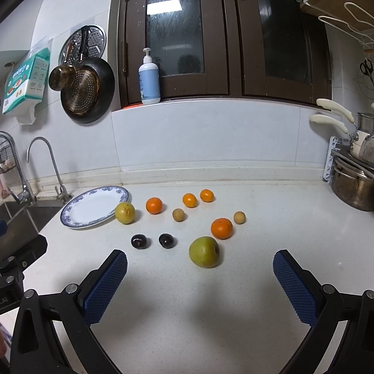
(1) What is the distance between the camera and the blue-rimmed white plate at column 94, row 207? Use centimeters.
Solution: Looks like 45.2 centimeters.
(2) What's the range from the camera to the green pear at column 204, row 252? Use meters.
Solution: The green pear at column 204, row 252 sits about 0.241 meters away.
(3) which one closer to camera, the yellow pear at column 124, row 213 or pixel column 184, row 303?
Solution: Pixel column 184, row 303 is nearer the lens.
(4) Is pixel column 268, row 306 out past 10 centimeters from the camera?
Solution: Yes.
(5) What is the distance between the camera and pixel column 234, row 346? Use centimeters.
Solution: It's 14.0 centimeters away.
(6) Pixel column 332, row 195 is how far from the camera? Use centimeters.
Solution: 40.8 centimeters, roughly.
